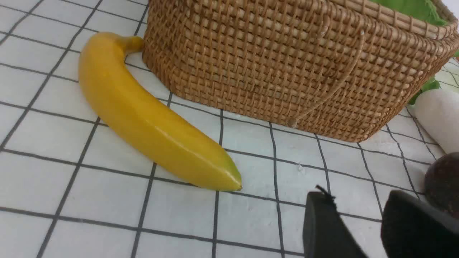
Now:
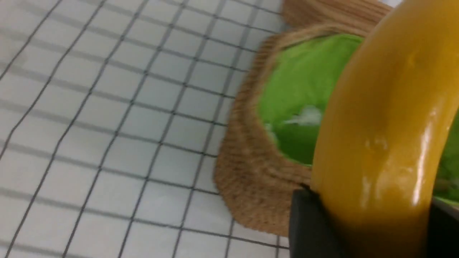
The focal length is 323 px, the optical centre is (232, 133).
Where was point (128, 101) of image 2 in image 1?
out of view
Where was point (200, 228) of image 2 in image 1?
hidden
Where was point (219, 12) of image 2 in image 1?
out of view
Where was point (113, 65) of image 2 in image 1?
out of view
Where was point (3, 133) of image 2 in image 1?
out of view
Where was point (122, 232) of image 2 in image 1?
[25, 99]
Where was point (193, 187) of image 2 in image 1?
hidden
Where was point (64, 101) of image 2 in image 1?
out of view
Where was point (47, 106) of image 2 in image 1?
out of view
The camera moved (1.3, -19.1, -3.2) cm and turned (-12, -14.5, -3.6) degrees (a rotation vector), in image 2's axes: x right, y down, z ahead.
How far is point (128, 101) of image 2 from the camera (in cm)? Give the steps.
Same point in image 1: out of view, so can't triangulate
Depth by eye ≈ 37.7 cm
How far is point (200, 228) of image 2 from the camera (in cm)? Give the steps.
Same point in image 1: hidden, so can't triangulate
Depth by eye ≈ 32.6 cm
